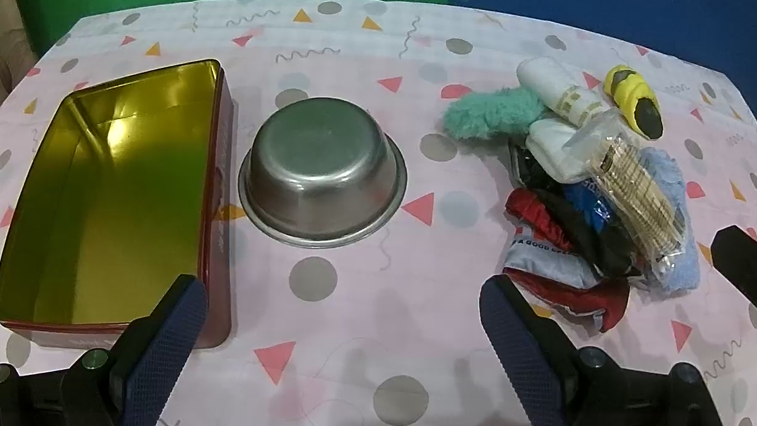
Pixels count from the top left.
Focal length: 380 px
1. Would you be wrong to say the fuzzy teal cloth at (508,110) is in neither the centre nor the left of the picture?
no
2. In a horizontally flipped, selfie-style version of this photo, is the fuzzy teal cloth at (508,110) on the left or right?
left
